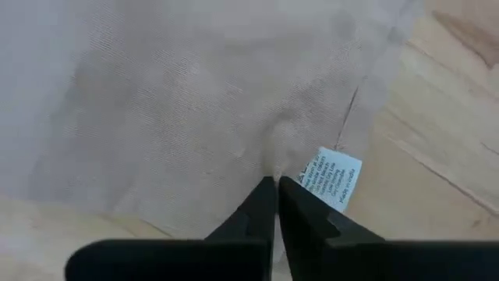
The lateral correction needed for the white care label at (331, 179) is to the right.
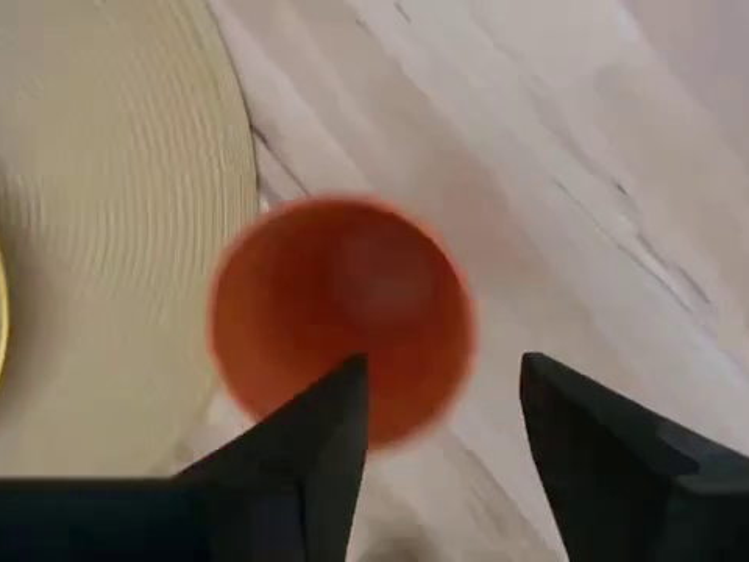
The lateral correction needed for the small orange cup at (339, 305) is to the left.
